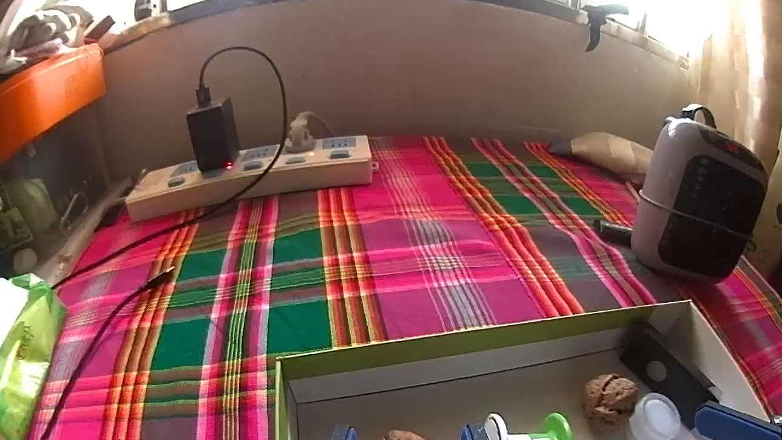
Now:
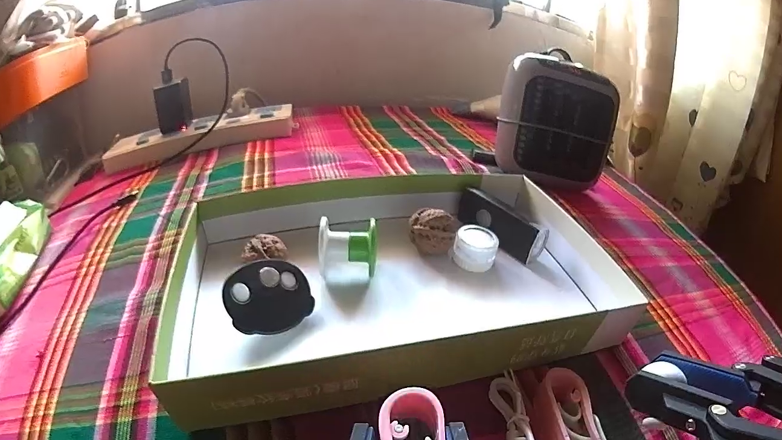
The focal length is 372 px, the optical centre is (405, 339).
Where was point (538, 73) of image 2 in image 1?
[701, 151]
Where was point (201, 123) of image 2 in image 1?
[253, 159]
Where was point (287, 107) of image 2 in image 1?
[362, 142]
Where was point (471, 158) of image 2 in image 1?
[600, 236]
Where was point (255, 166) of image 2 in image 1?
[337, 239]
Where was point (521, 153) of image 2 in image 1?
[665, 244]
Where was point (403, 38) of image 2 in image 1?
[492, 57]
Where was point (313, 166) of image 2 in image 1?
[418, 246]
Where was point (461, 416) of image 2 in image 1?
out of view
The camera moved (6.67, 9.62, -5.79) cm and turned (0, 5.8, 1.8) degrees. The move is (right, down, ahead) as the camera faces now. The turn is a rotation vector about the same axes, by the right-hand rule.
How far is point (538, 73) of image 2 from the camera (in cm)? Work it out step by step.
In image 1: (701, 151)
Lens distortion: too large to triangulate
Depth by eye ≈ 25.0 cm
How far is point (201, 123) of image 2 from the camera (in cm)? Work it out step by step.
In image 1: (253, 159)
Lens distortion: too large to triangulate
Depth by eye ≈ 34.7 cm
